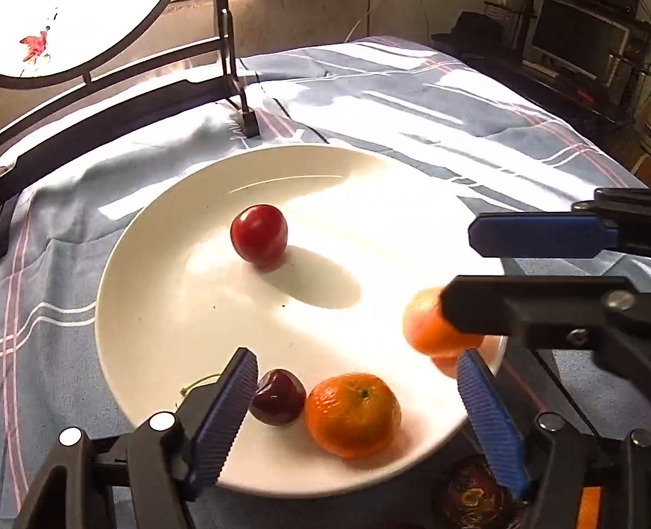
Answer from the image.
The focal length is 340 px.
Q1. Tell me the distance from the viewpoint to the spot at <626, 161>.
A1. about 85.4 centimetres

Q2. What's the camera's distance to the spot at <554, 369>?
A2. about 17.7 centimetres

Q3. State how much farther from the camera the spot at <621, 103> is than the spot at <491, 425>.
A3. about 76.6 centimetres

